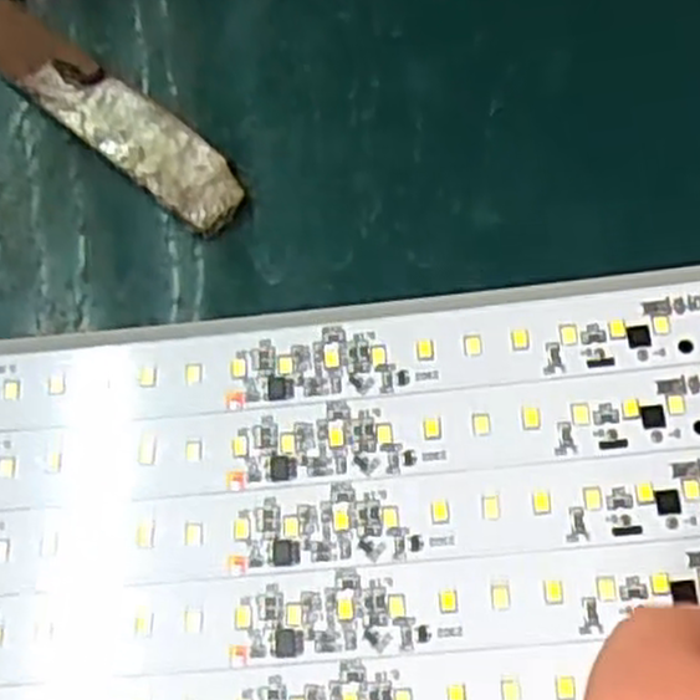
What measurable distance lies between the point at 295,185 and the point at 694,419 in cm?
10.4

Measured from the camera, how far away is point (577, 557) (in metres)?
0.189

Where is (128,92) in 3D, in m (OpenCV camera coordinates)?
(-0.053, -0.062, 0.240)

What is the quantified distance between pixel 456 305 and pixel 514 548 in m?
0.053

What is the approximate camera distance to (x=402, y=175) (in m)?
0.231

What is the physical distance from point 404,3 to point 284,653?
0.515 feet

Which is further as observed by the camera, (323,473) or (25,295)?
(25,295)

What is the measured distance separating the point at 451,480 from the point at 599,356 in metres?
0.040

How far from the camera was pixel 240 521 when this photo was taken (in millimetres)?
201

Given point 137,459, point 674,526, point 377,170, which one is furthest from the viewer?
point 377,170

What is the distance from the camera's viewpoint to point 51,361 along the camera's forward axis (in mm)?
219

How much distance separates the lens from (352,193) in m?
0.230

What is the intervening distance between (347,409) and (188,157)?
0.073 metres

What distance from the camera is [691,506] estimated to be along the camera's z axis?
0.188m

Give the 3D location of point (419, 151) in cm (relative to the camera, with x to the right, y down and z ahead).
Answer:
(1.6, -4.7, 23.2)

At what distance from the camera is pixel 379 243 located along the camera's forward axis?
22.6 cm

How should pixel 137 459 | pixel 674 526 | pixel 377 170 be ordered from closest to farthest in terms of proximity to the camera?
pixel 674 526 → pixel 137 459 → pixel 377 170

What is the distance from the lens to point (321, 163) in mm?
234

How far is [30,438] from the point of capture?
0.213 meters

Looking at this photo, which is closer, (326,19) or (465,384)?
(465,384)

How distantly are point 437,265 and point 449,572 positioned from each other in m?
0.069

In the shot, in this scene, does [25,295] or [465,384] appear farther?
[25,295]

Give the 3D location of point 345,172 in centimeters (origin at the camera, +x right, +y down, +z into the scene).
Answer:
(-0.1, -4.2, 23.3)
